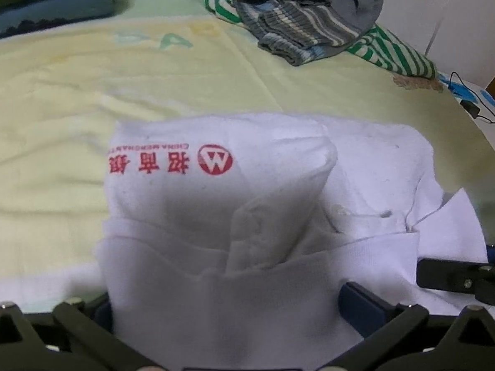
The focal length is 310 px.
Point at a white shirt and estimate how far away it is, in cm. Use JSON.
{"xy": [276, 166], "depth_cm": 16.7}
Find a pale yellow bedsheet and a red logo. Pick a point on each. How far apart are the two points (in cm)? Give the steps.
Pale yellow bedsheet: at (27, 133), depth: about 18.5 cm
Red logo: at (216, 160), depth: about 16.5 cm
Gap across the image: about 15.1 cm
Depth gap = 18.5 - 16.5 = 2.0 cm
Total distance = sqrt(gap across the image^2 + depth gap^2) = sqrt(15.1^2 + 2.0^2) = 15.2 cm
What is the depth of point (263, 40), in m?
0.302
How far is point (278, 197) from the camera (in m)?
0.154
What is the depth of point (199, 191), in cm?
15.6
